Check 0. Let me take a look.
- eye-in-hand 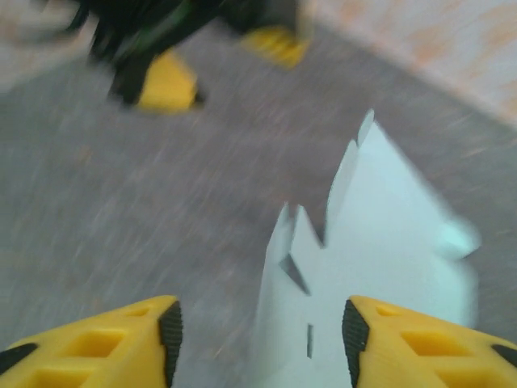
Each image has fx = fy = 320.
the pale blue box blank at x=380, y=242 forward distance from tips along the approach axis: 206 mm
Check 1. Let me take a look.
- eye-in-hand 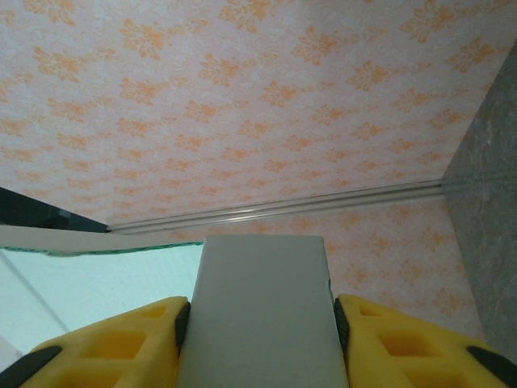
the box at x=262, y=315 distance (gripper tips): 9 mm
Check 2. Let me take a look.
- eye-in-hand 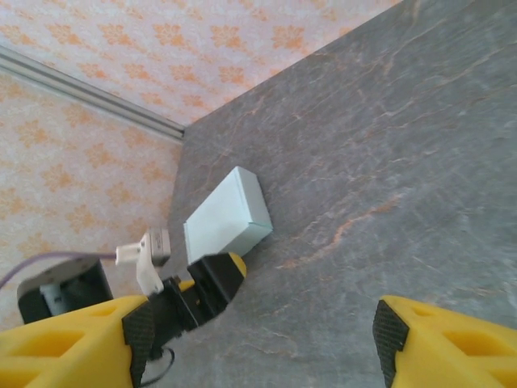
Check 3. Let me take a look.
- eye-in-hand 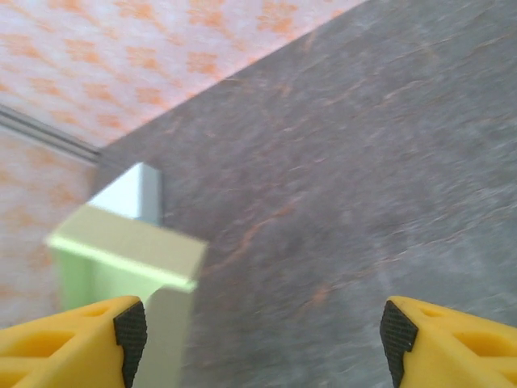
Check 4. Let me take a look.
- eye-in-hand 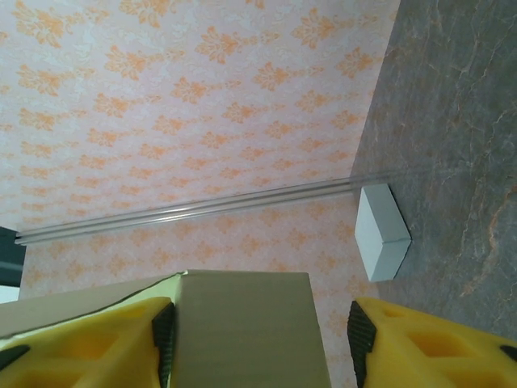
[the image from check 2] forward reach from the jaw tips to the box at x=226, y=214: 327 mm
